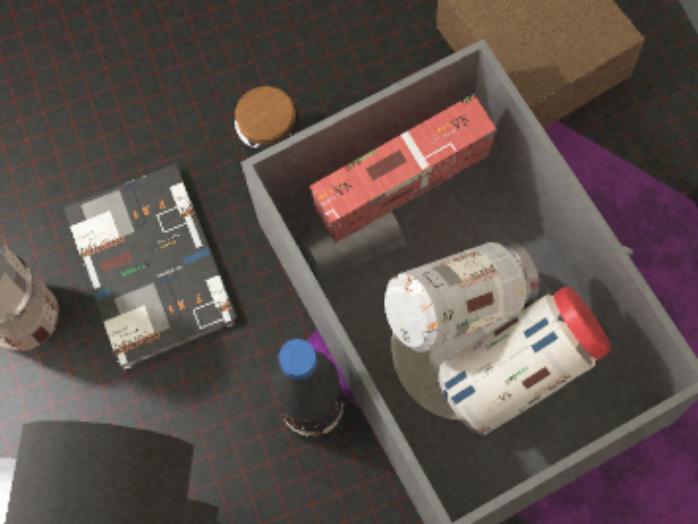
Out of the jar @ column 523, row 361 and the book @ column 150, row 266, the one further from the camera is the book.
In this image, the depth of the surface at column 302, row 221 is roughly 1.3 m.
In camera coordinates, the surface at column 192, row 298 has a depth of 1.3 m.
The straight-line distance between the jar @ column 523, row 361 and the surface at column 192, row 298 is 0.4 m.
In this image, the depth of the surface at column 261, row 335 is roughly 1.3 m.
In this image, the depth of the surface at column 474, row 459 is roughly 1.2 m.
